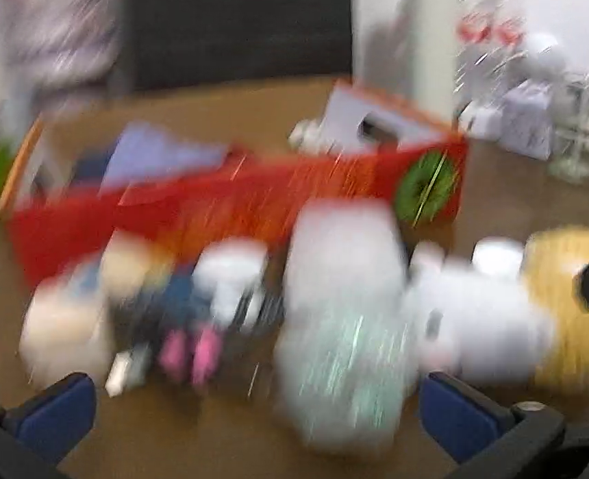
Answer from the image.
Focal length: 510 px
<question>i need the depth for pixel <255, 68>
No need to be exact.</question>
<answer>0.55m</answer>
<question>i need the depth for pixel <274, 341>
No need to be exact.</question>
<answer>0.27m</answer>
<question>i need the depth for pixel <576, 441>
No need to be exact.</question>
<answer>0.08m</answer>
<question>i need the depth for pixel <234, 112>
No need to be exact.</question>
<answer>0.52m</answer>
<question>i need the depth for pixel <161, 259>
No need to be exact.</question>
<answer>0.31m</answer>
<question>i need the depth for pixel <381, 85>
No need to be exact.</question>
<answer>0.71m</answer>
